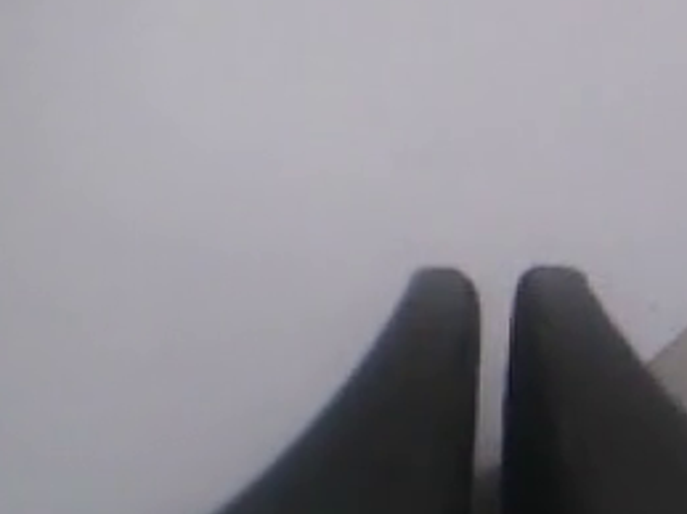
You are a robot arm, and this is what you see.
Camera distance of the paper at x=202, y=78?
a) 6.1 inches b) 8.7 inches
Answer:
a
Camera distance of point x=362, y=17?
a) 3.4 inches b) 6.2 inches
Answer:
b
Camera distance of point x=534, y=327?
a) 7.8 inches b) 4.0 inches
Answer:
b
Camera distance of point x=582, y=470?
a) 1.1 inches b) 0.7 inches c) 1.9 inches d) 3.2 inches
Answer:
d
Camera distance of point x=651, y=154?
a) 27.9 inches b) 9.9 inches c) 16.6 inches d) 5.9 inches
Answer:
d
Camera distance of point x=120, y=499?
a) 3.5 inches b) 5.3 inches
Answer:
b
